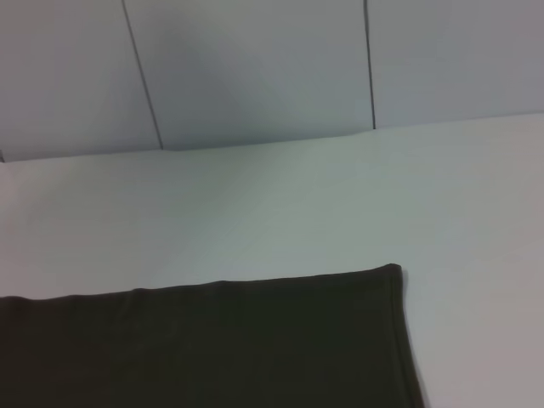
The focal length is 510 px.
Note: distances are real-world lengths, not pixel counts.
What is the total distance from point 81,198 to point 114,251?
0.741 feet

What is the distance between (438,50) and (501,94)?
0.119 m

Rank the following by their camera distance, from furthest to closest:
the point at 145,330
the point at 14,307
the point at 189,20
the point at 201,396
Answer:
1. the point at 189,20
2. the point at 14,307
3. the point at 145,330
4. the point at 201,396

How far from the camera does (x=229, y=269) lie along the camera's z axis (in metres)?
0.532

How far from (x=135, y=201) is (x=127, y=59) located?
11.23 inches

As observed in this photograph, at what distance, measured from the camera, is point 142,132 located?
0.956 metres

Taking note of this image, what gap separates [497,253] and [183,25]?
0.604 m

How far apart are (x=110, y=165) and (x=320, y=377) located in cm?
68.1

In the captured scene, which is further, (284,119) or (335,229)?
(284,119)

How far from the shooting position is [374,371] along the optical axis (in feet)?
1.205

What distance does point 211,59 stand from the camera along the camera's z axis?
2.792ft

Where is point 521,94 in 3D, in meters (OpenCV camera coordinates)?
(0.366, -0.167, 0.780)

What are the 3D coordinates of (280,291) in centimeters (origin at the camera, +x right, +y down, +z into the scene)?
(0.4, 7.9, 47.9)

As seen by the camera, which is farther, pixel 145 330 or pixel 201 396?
pixel 145 330

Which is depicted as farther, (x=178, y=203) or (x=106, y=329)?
(x=178, y=203)

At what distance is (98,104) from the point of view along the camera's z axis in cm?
95.7

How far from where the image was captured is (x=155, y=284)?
0.530 meters

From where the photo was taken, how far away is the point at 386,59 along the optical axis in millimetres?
791

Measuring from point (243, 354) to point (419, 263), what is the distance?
7.41 inches

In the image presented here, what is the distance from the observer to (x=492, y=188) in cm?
60.4

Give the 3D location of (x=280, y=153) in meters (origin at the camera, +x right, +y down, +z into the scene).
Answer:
(0.005, -0.086, 0.838)

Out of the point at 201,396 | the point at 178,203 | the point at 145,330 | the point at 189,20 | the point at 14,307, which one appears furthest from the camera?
the point at 189,20

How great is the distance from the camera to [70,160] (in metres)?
1.005
